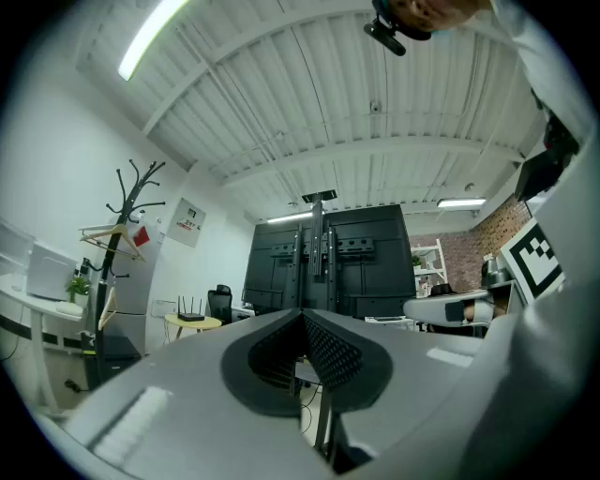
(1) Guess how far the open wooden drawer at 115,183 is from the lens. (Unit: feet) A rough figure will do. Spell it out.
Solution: Open wooden drawer not found.
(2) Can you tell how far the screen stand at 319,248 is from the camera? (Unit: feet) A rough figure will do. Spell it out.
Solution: Three feet.
